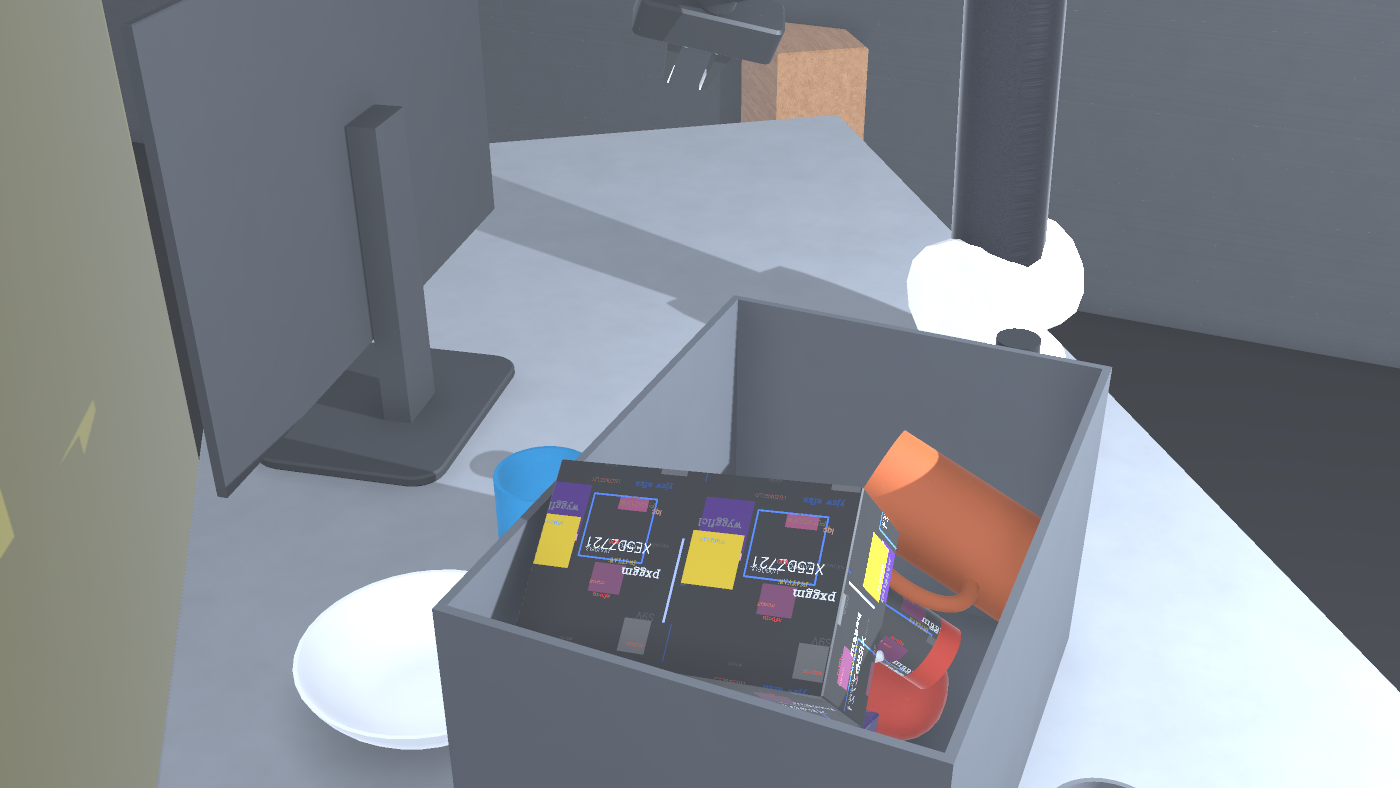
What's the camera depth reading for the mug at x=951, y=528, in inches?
34.0 in
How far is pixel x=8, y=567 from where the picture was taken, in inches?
41.9 in
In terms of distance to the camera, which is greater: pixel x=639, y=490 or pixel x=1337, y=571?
Pixel x=1337, y=571
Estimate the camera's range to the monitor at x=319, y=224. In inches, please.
43.3 in
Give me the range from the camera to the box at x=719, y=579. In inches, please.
27.6 in
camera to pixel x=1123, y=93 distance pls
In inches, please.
119.5 in
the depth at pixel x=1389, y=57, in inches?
109.9 in
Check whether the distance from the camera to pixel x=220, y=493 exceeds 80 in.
Nope
